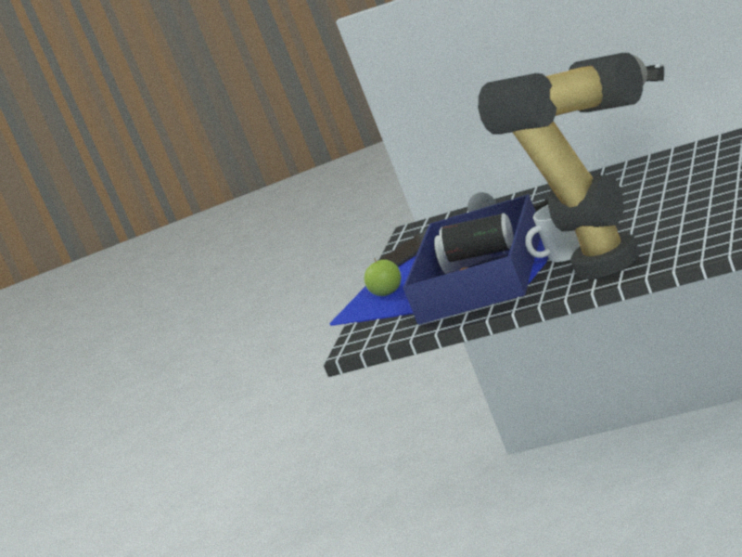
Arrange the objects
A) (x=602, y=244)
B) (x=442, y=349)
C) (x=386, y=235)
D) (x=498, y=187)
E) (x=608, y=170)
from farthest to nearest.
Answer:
1. (x=386, y=235)
2. (x=442, y=349)
3. (x=498, y=187)
4. (x=608, y=170)
5. (x=602, y=244)

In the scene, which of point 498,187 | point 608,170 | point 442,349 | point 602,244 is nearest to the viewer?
point 602,244

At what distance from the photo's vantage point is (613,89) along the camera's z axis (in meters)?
3.12

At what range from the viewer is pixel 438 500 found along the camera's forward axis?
164.45 inches

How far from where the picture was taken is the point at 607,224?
3.19 meters

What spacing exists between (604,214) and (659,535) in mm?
805

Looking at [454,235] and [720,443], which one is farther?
[720,443]

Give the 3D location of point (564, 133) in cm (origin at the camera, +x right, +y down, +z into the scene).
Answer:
(39.9, -30.0, 391.5)

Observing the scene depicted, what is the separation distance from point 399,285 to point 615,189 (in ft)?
1.64

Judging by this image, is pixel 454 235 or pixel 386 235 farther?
pixel 386 235

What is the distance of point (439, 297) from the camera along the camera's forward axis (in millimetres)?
3305

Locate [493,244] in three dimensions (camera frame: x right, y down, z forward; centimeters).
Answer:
(21.8, -6.0, 337.3)

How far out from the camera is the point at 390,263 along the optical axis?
11.540 ft

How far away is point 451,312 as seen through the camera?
130.38 inches

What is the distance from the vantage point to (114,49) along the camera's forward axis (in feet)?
22.67

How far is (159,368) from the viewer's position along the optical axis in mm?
5681

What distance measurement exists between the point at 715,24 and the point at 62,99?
145.04 inches

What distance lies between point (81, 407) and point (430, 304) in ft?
8.29

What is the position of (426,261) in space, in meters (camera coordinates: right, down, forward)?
(0.101, -0.031, 3.473)

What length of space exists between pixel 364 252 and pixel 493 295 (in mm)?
2688

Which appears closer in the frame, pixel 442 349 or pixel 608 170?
pixel 608 170

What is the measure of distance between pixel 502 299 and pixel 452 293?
0.288ft

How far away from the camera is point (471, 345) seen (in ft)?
13.66
